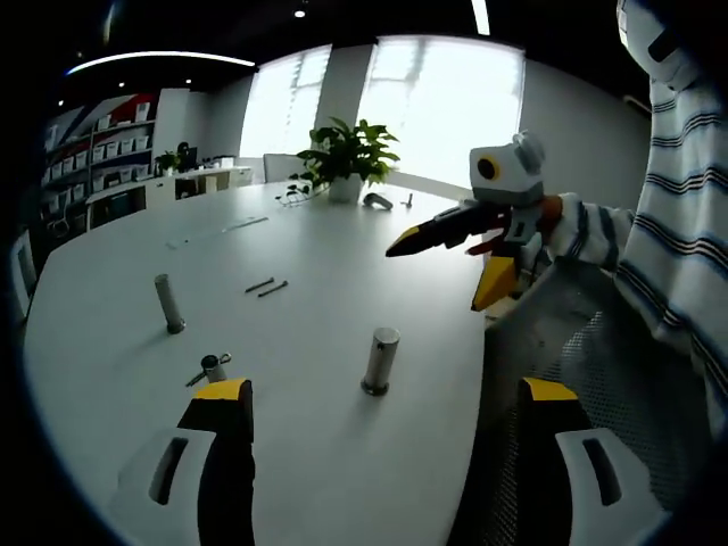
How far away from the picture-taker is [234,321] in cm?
24.1

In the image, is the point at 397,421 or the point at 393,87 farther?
the point at 393,87

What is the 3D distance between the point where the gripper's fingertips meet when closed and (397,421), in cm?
8.7

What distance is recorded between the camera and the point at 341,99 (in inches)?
90.79

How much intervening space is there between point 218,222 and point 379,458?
645 mm

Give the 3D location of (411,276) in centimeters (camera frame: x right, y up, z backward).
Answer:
(5.3, 0.4, -42.9)

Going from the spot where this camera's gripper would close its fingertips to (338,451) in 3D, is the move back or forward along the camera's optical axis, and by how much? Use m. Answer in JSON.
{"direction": "forward", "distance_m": 0.028}

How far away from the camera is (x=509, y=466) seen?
0.137 metres

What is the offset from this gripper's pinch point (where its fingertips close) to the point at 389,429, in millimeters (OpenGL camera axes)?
(3, -63, -53)

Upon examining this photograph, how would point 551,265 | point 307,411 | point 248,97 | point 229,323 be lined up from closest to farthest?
point 307,411 < point 229,323 < point 551,265 < point 248,97

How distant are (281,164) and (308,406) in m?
1.825

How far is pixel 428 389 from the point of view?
0.213m

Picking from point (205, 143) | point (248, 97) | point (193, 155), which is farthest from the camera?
point (205, 143)

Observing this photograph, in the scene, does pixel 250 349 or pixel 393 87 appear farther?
pixel 393 87

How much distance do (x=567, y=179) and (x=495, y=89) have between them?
1.178 meters

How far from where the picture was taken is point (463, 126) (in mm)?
2021

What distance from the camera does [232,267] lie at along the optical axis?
34.3cm

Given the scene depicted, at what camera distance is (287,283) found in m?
0.330

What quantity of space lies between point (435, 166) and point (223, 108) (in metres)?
4.230

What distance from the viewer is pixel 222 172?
2458 millimetres

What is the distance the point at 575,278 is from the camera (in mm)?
215

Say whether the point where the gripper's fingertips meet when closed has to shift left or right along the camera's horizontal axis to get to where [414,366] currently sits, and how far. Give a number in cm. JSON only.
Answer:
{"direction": "right", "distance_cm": 3.1}

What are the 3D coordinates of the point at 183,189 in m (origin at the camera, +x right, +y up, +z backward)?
(-3.097, 1.407, -2.646)

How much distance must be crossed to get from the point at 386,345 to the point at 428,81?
9.347 ft

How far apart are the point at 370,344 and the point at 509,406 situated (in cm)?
17.1

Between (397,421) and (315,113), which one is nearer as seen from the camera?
(397,421)

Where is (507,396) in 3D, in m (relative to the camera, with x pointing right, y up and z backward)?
(0.142, -0.131, -0.221)
